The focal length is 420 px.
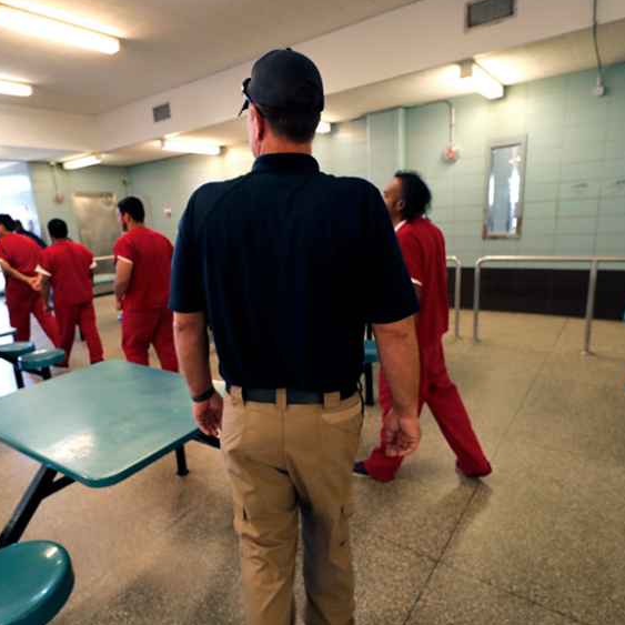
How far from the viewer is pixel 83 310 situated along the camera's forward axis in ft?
12.7

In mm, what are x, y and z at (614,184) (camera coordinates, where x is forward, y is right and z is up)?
(4949, 3349, 1423)

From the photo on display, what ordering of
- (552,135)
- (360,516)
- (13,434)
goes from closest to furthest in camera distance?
(13,434) < (360,516) < (552,135)

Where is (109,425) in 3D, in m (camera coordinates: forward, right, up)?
(1.42, -0.71, -0.39)

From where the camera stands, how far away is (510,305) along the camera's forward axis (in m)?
5.85

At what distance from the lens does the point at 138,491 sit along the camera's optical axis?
2232 millimetres

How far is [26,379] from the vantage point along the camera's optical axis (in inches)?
161

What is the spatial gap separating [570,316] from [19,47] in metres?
7.03

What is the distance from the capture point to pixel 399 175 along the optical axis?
1.98 metres

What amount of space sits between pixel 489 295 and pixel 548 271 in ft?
2.59

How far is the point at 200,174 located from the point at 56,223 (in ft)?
16.5

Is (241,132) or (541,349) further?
(241,132)

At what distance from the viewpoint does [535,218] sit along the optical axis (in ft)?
17.8

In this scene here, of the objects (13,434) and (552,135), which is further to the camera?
(552,135)

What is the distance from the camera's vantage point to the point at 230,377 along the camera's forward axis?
1.04m

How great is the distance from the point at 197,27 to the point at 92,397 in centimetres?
427

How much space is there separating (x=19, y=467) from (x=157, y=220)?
755 cm

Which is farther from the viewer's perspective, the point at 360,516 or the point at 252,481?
the point at 360,516

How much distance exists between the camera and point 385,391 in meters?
1.85

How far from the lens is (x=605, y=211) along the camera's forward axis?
504 centimetres

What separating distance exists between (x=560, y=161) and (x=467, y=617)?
5231mm

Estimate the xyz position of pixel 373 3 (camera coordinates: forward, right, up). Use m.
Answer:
(4.19, 0.58, 3.01)

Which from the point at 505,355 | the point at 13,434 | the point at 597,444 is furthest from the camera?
the point at 505,355
